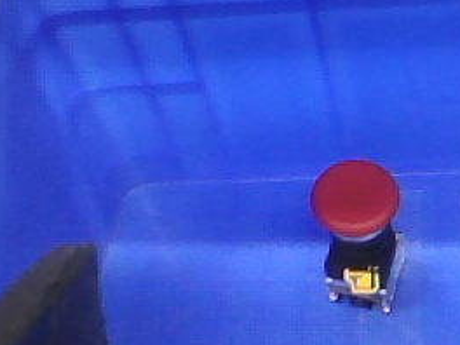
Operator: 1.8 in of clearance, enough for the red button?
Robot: yes
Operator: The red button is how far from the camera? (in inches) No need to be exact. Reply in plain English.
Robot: Measured from the camera, the red button is 14 in away.
